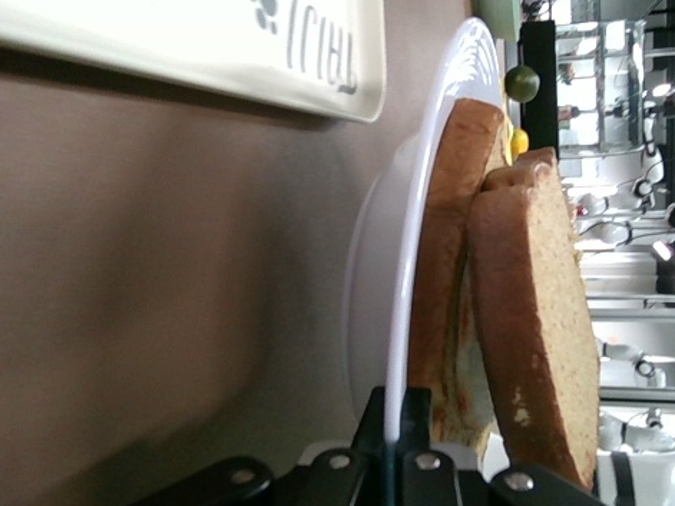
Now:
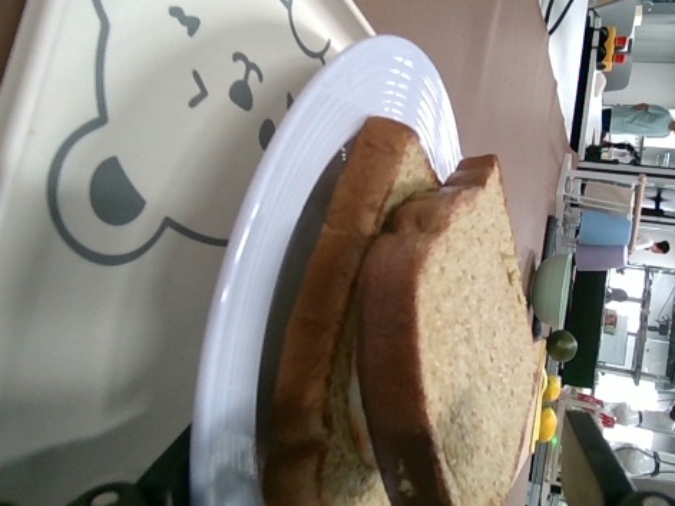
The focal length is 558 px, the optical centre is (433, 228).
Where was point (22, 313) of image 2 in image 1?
out of view
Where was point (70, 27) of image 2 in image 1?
out of view
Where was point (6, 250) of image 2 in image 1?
out of view
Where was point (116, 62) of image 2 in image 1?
out of view
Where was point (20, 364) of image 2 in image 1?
out of view
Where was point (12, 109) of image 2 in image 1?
out of view
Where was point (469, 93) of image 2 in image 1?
out of view
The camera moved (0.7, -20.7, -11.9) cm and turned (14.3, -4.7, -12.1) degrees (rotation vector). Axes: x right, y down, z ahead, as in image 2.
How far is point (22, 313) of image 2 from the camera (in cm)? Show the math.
Match in image 1: out of view, so can't triangulate
Estimated depth ~ 11.5 cm
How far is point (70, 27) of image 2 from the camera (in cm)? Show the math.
Match in image 1: out of view, so can't triangulate
Estimated depth ~ 11.8 cm
